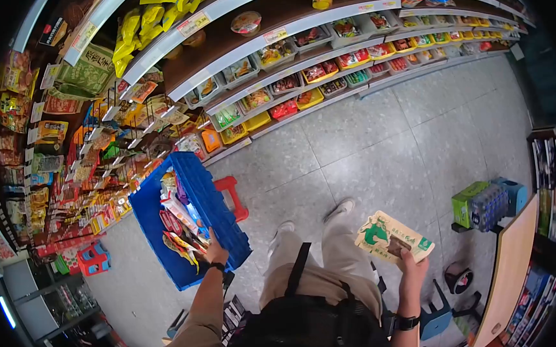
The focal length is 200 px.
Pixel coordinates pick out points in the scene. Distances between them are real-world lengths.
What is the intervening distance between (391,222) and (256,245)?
4.717 ft

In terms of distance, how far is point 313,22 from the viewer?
0.473 meters

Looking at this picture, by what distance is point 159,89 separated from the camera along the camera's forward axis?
703mm

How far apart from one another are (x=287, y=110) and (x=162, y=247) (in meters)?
1.050

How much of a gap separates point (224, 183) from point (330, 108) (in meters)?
1.004

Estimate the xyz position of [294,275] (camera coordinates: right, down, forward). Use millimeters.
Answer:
(47, 288, 506)

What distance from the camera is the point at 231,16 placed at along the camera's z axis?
0.465 meters

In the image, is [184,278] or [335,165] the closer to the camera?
[184,278]

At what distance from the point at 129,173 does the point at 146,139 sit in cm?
37.4

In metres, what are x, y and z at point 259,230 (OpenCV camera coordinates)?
(-0.152, 0.461, 1.563)

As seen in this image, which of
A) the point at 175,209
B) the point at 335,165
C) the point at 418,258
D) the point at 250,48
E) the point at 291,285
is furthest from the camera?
the point at 335,165

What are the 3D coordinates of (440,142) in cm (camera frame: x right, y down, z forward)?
(135.0, -27.4, 122.2)

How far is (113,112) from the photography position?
493mm

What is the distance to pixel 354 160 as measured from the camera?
139.3cm

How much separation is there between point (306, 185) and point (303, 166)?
143 millimetres

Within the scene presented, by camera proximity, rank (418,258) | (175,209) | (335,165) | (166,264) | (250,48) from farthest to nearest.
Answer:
(335,165)
(166,264)
(175,209)
(250,48)
(418,258)

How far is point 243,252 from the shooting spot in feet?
2.874

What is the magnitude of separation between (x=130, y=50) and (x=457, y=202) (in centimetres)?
210.1

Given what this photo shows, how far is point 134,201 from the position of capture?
859 mm

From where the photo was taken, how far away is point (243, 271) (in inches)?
63.73

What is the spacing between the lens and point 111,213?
165.1 cm

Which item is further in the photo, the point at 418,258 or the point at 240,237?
the point at 240,237

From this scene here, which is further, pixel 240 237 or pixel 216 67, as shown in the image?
pixel 240 237
